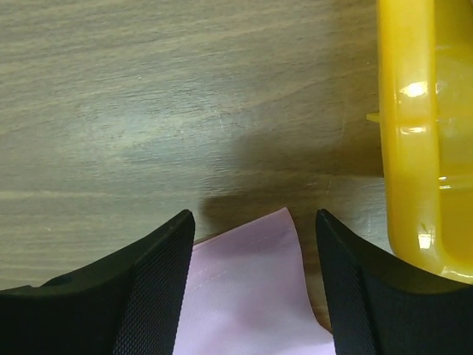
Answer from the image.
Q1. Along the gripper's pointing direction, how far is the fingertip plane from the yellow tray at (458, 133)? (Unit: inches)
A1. Around 0.8 in to go.

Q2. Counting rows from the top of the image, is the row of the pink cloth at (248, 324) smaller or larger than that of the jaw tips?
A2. The row number is larger for the pink cloth at (248, 324).

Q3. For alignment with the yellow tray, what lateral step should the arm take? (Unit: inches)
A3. Estimate: 3.4 in right.

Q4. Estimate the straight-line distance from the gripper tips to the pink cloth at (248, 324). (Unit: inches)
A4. It measures 2.3 in.

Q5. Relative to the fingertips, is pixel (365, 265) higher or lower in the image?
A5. In the image, pixel (365, 265) appears lower than the fingertips.

